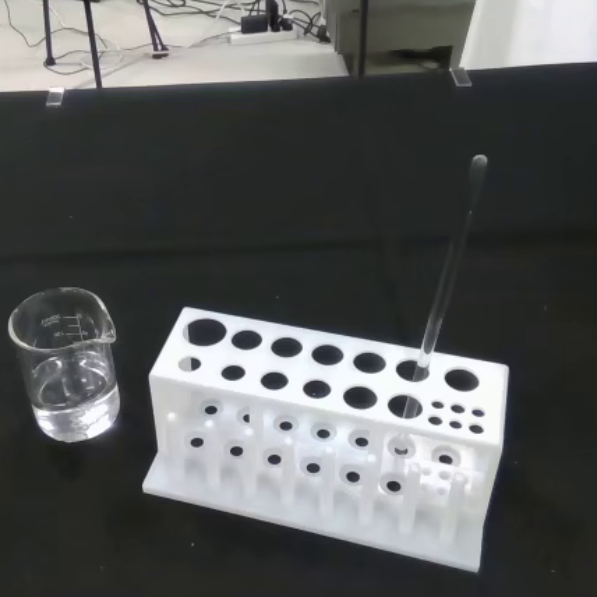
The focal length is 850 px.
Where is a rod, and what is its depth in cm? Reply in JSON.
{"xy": [479, 162], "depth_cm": 46.1}
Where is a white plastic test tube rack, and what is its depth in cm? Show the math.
Pixel: (296, 427)
Edges: (152, 402), (495, 469)
Size in the image = √((495 - 152)² + (469 - 402)²) = 349 px
Real size ≈ 22.8 cm
Distance from the camera = focal length · real size / size in the image = 850 · 22.8 / 349 = 55.5 cm
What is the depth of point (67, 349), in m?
0.575
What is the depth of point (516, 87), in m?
1.041
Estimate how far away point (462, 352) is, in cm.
69.9
